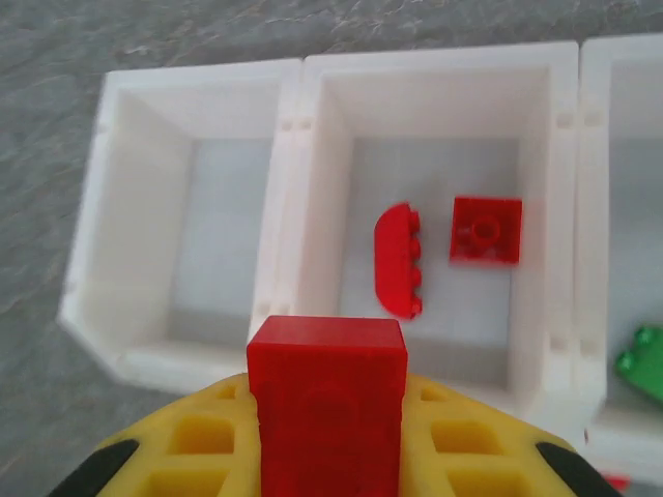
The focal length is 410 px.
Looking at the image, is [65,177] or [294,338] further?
[65,177]

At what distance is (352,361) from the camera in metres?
0.070

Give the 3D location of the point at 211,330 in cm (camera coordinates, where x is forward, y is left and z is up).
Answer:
(27.4, 8.4, -5.8)

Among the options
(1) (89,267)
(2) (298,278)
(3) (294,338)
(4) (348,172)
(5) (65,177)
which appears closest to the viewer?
(3) (294,338)

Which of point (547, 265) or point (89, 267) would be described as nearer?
point (547, 265)

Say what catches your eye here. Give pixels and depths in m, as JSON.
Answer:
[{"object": "containers", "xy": [290, 155], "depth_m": 0.191}, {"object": "red brick", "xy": [326, 383], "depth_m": 0.071}]

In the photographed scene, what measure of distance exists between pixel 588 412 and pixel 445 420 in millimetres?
113

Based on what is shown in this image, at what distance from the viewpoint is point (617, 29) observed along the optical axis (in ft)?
0.778

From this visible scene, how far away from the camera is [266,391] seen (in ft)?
0.239

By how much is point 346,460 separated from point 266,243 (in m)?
0.126

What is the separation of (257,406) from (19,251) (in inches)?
14.02

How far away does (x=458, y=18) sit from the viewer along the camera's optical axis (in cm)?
26.4

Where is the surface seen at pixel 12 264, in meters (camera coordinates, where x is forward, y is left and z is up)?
(0.330, 0.266, -0.016)

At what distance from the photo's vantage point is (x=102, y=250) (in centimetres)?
22.9

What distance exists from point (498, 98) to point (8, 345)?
15.34 inches

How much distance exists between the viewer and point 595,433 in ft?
0.561

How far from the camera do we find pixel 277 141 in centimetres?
19.5

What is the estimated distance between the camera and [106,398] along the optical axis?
288 mm
